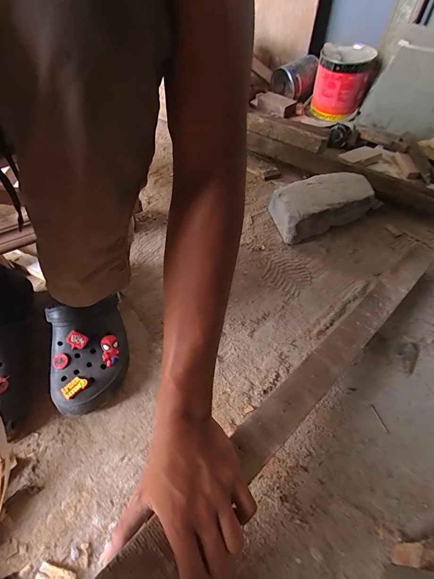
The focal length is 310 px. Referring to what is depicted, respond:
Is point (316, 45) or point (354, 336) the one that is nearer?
point (354, 336)

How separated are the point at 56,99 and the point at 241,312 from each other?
1.363 ft

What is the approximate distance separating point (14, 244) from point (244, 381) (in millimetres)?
424

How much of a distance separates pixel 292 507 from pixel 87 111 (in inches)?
17.44

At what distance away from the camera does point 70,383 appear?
40.4 cm

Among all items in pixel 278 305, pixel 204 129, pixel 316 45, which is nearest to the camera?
pixel 204 129

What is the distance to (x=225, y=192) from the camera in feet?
0.85

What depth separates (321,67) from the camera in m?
0.89

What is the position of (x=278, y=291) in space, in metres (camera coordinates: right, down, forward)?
(0.113, 0.004, 0.566)

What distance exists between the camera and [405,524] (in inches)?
14.25

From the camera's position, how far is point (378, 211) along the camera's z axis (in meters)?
0.70

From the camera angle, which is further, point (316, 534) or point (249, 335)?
point (249, 335)

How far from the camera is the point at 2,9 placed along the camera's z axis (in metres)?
0.14

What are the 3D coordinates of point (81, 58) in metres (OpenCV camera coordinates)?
(-0.065, -0.111, 0.147)

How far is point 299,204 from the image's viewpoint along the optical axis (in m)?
0.61

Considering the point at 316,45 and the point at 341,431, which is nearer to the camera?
the point at 341,431

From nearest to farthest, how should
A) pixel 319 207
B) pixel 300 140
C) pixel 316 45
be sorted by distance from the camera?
1. pixel 319 207
2. pixel 300 140
3. pixel 316 45

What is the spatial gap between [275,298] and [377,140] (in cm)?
62.0

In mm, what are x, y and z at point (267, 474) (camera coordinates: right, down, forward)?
(64, 235, 389)

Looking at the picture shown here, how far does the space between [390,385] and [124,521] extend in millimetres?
393

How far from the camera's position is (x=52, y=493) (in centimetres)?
37.4

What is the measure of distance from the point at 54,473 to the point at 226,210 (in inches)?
15.21

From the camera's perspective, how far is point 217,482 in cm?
27.1
